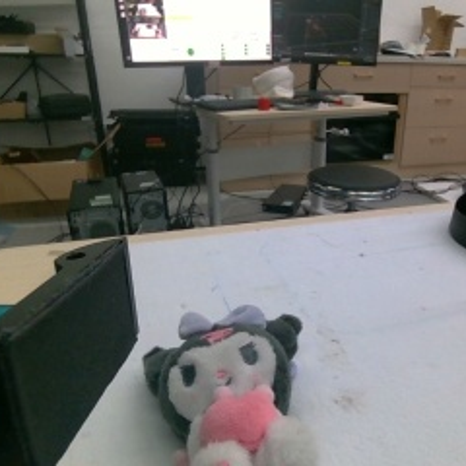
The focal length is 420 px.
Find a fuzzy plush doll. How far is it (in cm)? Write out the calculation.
Position in the image: (220, 379)
Opposite edges: (160, 399), (291, 383)
Apparent size = √((291 − 160)² + (399 − 383)²) = 132 px
True size ≈ 6.0 cm
Depth = focal length × true size / apparent size = 420 × 6.0 / 132 = 19.1 cm
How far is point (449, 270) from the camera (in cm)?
38.8
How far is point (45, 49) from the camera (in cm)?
242.7
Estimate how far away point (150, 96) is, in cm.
283.5
